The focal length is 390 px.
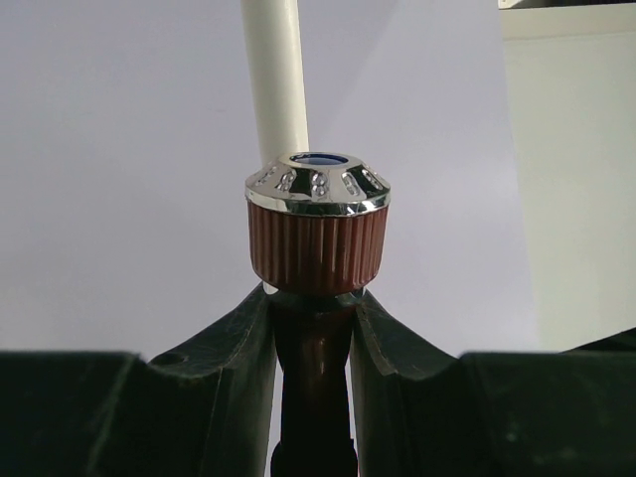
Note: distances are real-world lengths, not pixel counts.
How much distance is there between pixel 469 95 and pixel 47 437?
0.772 meters

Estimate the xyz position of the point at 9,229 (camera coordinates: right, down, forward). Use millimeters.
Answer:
(-438, -13, 543)

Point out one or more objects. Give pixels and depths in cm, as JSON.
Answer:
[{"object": "copper faucet", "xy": [316, 239], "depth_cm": 9.3}]

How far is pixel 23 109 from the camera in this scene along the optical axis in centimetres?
53.8

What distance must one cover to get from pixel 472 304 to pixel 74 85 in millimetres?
744

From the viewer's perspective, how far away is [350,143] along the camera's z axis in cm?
64.5

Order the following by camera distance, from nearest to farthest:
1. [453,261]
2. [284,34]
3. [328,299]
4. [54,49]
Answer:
[328,299] < [284,34] < [54,49] < [453,261]

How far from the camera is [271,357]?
0.108 m

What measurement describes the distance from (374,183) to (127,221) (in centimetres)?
56.6

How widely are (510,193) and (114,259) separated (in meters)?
0.691

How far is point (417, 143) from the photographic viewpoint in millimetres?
674

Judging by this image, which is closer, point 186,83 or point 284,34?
point 284,34

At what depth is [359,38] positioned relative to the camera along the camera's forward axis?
637 mm

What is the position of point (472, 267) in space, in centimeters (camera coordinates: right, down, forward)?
(28.3, 5.5, 71.9)

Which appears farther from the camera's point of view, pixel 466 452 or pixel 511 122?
pixel 511 122

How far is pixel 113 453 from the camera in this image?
0.112 feet

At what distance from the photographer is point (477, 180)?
707 millimetres

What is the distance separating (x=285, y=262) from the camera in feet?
0.316
